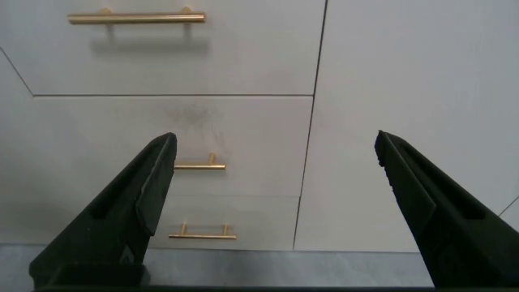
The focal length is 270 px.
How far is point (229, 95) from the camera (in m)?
0.36
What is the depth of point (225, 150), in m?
0.42
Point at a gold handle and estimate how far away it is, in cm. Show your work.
Pixel: (188, 16)
Edges: (67, 16), (205, 15)
Span in pixels = sqrt((205 - 67)^2 + (16 - 15)^2) = 138 px
True span: about 14.0 cm
Depth = focal length * true span / span in pixels = 270 * 14.0 / 138 = 27.4 cm
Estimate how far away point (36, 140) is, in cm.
42.8
